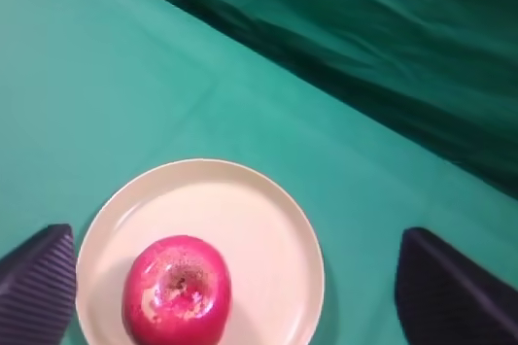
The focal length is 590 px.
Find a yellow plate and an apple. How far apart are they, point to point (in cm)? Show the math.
Yellow plate: pixel (263, 221), depth ≈ 38.1 cm
Apple: pixel (178, 294), depth ≈ 29.8 cm
Offset across the image ≈ 5.6 cm
Depth offset = 38.1 - 29.8 = 8.3 cm
Distance = sqrt(offset across the image^2 + depth offset^2) = sqrt(5.6^2 + 8.3^2) = 10.0 cm
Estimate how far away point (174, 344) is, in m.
0.295
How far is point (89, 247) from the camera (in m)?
0.362
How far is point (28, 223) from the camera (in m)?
0.375
